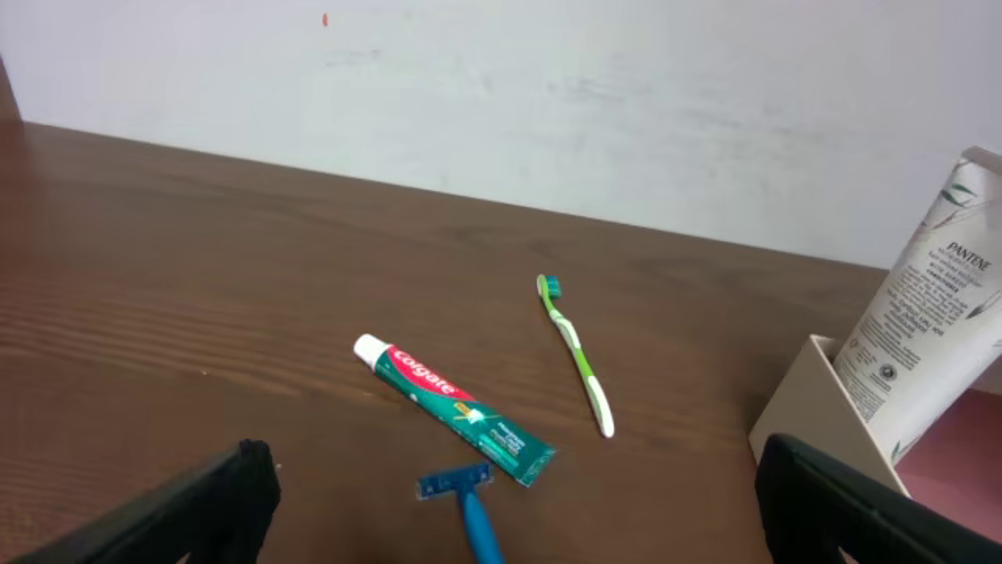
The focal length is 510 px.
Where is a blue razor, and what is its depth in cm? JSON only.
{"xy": [457, 480], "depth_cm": 28.1}
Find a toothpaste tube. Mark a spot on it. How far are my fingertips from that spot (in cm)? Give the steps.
Where the fingertips would meet: pixel (500, 463), depth ~ 9.5 cm
Toothpaste tube: pixel (520, 453), depth ~ 29.2 cm
Forward = object depth - fingertip depth = 29.2 - 9.5 = 19.7 cm
Right of the fingertips ~ 0.9 cm
Down from the fingertips ~ 6.4 cm
Straight-line distance = sqrt(forward**2 + right**2 + down**2) = sqrt(19.7**2 + 0.9**2 + 6.4**2) = 20.7 cm
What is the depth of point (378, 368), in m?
0.33
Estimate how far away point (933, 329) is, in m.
0.23
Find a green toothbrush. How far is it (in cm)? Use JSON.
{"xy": [548, 287], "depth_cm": 45.1}
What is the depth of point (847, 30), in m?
0.50
